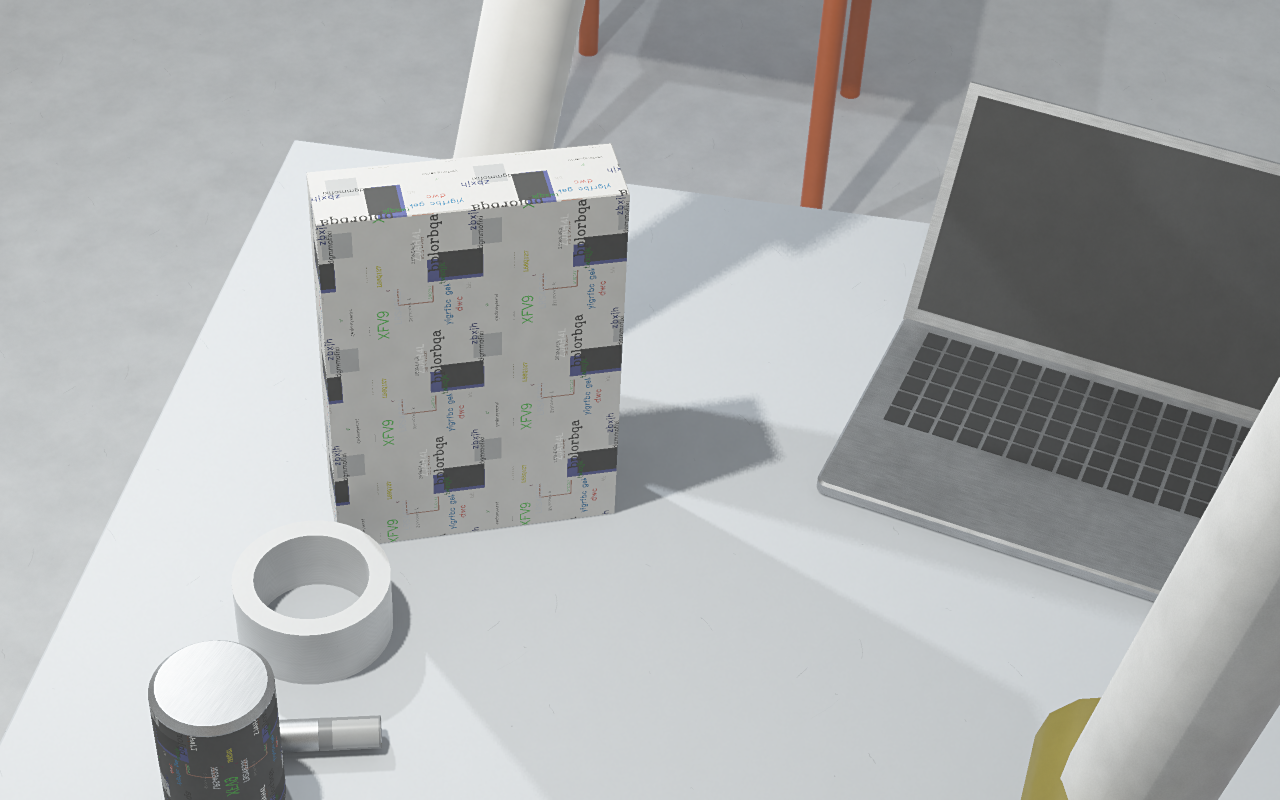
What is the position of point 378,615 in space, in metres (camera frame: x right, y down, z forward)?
(-0.171, 0.141, 1.425)

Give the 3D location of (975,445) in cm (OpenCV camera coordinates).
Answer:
(24.8, 3.4, 161.0)

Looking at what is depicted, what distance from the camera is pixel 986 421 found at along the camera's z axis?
5.349 ft

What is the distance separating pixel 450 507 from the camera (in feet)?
4.981

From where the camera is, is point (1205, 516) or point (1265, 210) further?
point (1265, 210)

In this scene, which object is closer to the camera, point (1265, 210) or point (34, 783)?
point (34, 783)

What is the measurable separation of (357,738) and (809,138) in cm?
144.9

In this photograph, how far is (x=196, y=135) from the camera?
2931 millimetres

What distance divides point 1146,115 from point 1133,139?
1.468m

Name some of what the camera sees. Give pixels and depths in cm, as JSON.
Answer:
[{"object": "laptop", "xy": [1074, 343], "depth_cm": 167.9}]

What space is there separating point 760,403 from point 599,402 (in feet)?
0.683

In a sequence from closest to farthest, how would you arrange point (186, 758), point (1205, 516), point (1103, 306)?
point (1205, 516), point (186, 758), point (1103, 306)

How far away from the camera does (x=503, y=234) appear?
1.369 meters

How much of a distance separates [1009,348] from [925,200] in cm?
122.1

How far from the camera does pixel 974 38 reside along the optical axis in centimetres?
319.5

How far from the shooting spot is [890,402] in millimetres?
1643

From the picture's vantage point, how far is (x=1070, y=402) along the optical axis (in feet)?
5.414

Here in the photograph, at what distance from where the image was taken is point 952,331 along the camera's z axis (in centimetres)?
170.8
